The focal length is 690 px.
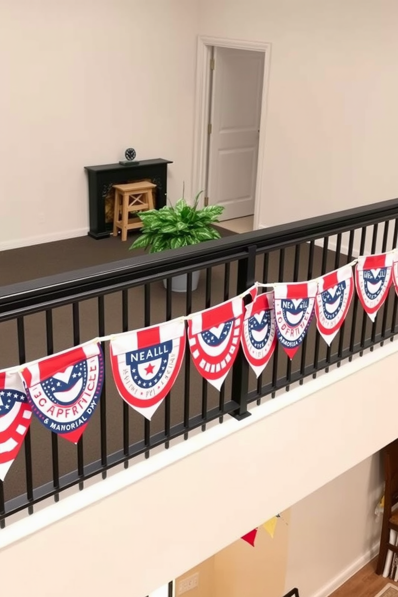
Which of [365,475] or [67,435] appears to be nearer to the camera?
[67,435]

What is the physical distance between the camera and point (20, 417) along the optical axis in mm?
2221

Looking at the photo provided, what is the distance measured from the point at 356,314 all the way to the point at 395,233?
480mm

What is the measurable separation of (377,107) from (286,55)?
3.30 ft

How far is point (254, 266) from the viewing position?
2.76m

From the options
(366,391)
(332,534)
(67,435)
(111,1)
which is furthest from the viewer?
(332,534)

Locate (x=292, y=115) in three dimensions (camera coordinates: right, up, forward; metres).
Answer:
(0.81, 1.59, 6.02)

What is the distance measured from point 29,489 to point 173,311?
2320mm

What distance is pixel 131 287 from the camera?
94.0 inches

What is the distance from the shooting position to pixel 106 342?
164 inches

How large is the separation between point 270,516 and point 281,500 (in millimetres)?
96

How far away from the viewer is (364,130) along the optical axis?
5531 mm

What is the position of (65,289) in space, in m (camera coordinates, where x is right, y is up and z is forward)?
(-0.42, 0.03, 2.20)

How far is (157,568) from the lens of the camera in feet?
9.30

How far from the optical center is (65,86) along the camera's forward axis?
5.79 m

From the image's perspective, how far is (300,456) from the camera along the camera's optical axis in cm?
331

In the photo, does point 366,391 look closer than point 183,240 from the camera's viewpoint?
Yes

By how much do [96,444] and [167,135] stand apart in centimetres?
425

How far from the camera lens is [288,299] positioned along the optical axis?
114 inches

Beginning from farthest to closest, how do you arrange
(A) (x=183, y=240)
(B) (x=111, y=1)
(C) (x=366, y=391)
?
(B) (x=111, y=1), (A) (x=183, y=240), (C) (x=366, y=391)

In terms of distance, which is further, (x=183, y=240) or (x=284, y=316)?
(x=183, y=240)

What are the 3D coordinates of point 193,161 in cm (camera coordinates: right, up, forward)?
(-5, 138, 693)

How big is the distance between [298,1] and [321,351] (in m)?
3.24
